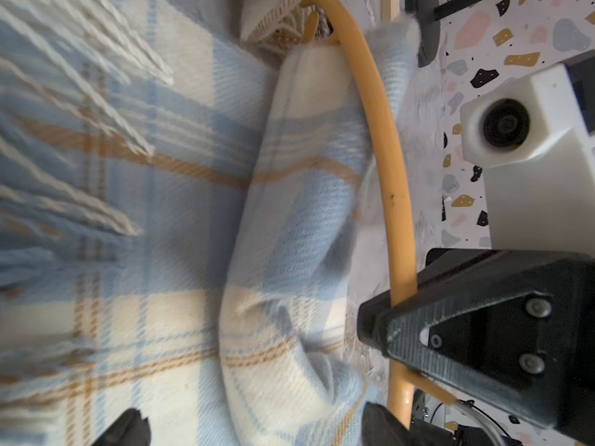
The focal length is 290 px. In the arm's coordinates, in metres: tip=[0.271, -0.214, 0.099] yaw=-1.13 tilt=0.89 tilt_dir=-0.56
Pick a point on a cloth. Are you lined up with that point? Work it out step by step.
Cloth: pixel (82, 337)
Spot straight below the gripper: (160, 366)
Error right in the image ≈ -0.034 m
Error up in the image ≈ 0.020 m
Image right, in the arm's axes = (cos(yaw), sin(yaw)) = (cos(-1.13), sin(-1.13)) = (0.427, -0.904)
Image up, in the arm's axes = (-sin(yaw), cos(yaw)) = (0.904, 0.427)
Move = error right × image right + error up × image up = -0.034 × (0.427, -0.904) + 0.020 × (0.904, 0.427) = (0.004, 0.039) m
Target = tip + move = (0.271, -0.214) + (0.004, 0.039) = (0.275, -0.175) m
Length of the move = √(0.004² + 0.039²) = 0.039 m
Lined up (within 0.02 m)? 0.039 ≥ 0.02, so no
